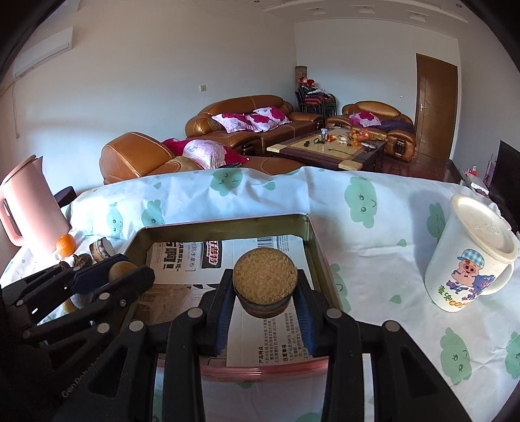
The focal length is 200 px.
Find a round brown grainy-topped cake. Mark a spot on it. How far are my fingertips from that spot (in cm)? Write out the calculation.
Where the fingertips would meet: pixel (263, 278), depth ≈ 12.9 cm
Round brown grainy-topped cake: pixel (264, 273), depth ≈ 10.1 cm
Forward = object depth − fingertip depth = 10.1 − 12.9 = -2.8 cm
Right of the fingertips ≈ 0.0 cm
Down from the fingertips ≈ -1.1 cm
Distance = √(forward² + right² + down²) = √((-2.8)² + 0.0² + (-1.1)²) = 3.0 cm
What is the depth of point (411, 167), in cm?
236.1
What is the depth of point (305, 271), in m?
0.20
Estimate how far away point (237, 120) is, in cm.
213.9
